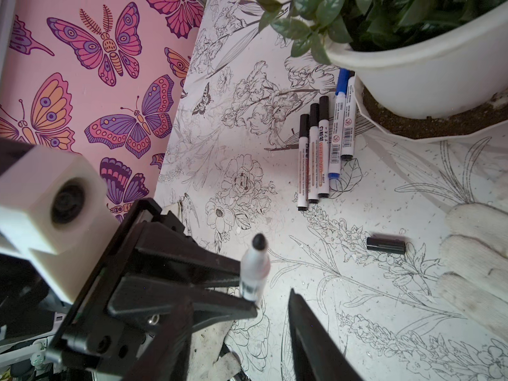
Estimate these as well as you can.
1. Figure out the three-component gripper-frame offset to the black pen cap at pixel (305,127).
Options: right: 0.103 meters, up: 0.015 meters, forward: 0.260 meters | left: 0.103 meters, up: 0.015 meters, forward: 0.260 meters
right: 0.103 meters, up: 0.015 meters, forward: 0.260 meters
2. Along the approach vector, what's the offset from the TCP to the white glove at pixel (483,256)?
Options: 0.073 meters | 0.173 meters | 0.112 meters
0.073 meters
3. Is the white glove at pixel (483,256) to your left, gripper-wise?
Options: No | Yes
No
